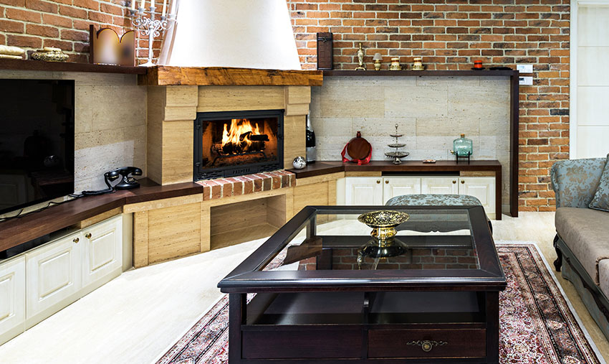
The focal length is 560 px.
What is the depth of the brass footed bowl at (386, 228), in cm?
283.8
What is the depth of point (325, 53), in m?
5.656
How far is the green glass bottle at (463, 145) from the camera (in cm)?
584.8
